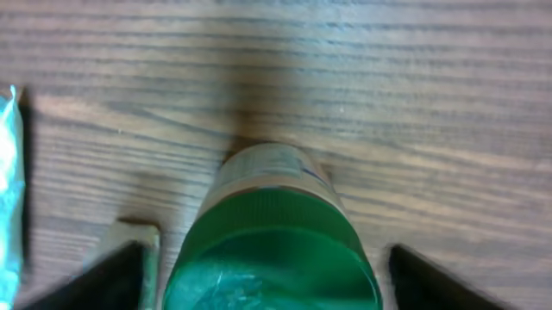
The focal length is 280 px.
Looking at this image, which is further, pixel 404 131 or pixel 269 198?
pixel 404 131

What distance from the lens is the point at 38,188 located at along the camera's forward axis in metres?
0.159

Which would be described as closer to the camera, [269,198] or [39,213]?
[269,198]

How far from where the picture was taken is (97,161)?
0.155m

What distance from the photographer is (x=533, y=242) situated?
0.575 ft

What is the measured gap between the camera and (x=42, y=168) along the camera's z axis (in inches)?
6.11

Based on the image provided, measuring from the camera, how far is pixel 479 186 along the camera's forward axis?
0.535 ft

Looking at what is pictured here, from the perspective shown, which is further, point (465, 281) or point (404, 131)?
point (465, 281)

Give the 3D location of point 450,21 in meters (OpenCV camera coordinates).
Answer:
(0.087, -0.065, 0.136)

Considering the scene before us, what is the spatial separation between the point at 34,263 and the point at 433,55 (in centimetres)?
26.3

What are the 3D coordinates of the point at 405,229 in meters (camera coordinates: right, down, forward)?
(0.081, 0.047, 0.171)

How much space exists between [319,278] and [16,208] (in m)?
0.170

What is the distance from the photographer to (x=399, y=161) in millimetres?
157

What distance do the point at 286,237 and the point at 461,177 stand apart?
139 mm

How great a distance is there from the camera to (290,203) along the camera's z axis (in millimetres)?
84

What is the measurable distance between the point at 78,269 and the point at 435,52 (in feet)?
0.802

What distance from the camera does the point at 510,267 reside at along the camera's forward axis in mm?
181
